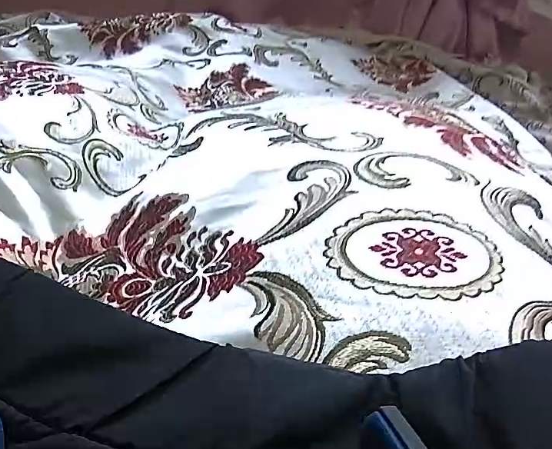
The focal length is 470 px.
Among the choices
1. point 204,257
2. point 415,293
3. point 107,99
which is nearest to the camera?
point 415,293

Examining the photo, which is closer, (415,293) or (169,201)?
(415,293)

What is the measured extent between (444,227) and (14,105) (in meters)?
0.354

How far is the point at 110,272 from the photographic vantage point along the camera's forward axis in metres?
0.274

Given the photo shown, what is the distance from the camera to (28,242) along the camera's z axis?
0.295 meters

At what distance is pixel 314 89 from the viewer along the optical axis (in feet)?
2.062

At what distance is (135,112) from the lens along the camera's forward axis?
45.9 cm

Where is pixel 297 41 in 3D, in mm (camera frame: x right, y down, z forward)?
(43, -292, 722)

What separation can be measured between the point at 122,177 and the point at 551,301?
31.5 cm

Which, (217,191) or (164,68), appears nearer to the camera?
(217,191)

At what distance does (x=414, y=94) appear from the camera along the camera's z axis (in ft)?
2.083

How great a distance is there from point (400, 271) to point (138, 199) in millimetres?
200

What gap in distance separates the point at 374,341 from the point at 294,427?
0.063 m

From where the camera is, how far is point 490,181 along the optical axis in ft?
0.878

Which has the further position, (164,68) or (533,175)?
(164,68)

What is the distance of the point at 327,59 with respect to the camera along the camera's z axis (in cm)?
70.6

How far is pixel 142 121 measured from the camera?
1.499ft

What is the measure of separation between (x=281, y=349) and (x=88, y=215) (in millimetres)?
215

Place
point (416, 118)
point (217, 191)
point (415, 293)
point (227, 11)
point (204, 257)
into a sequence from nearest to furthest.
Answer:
1. point (415, 293)
2. point (204, 257)
3. point (217, 191)
4. point (416, 118)
5. point (227, 11)

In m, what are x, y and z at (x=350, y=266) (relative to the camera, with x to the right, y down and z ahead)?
(0.033, 0.018, 0.206)

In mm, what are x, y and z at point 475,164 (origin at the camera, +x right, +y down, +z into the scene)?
(129, -41, 285)

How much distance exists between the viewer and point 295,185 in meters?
0.271

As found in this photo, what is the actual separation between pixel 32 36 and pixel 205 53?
0.328 m
